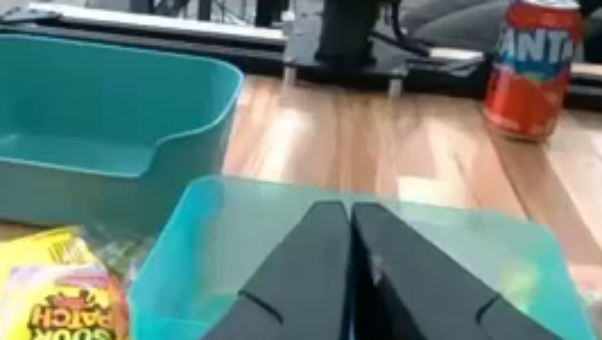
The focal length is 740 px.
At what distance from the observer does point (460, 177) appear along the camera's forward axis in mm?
577

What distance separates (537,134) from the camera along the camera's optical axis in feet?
2.13

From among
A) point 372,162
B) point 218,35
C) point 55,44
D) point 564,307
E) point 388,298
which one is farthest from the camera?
point 218,35

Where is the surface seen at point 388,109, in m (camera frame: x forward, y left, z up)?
(0.701, -0.083, 0.058)

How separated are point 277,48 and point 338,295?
745mm

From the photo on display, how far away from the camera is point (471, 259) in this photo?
15.55 inches

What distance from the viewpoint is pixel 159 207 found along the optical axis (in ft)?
1.40

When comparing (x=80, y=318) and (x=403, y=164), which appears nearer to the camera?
(x=80, y=318)

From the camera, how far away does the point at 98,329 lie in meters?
0.34

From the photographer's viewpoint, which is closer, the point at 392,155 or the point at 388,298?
the point at 388,298

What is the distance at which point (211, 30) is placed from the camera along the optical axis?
863mm

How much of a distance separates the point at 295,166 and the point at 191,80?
0.10 meters

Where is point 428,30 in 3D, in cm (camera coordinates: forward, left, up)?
(221.2, -38.8, 42.5)

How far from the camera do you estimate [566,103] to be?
2.472 feet

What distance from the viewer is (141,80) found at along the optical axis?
53.5 cm

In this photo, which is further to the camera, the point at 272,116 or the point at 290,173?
the point at 272,116

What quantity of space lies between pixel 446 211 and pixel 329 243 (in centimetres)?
31.7

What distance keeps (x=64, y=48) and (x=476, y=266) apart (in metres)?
0.33

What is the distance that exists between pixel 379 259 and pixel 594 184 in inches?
21.60

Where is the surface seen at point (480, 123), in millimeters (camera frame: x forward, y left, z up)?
(685, -167, 44)

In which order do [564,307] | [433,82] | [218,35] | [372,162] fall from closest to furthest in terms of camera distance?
[564,307]
[372,162]
[433,82]
[218,35]

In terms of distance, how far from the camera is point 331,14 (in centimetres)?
72.9

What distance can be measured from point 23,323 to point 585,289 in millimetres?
314
